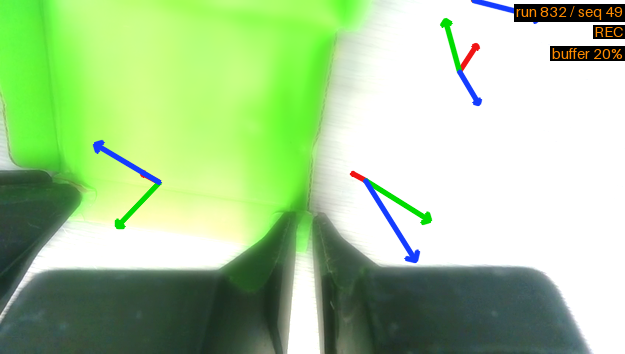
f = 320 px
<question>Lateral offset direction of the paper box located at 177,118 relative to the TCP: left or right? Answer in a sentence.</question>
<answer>It's left for the paper box located at 177,118.</answer>
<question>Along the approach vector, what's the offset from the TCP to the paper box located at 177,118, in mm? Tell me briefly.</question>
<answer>26 mm forward.</answer>
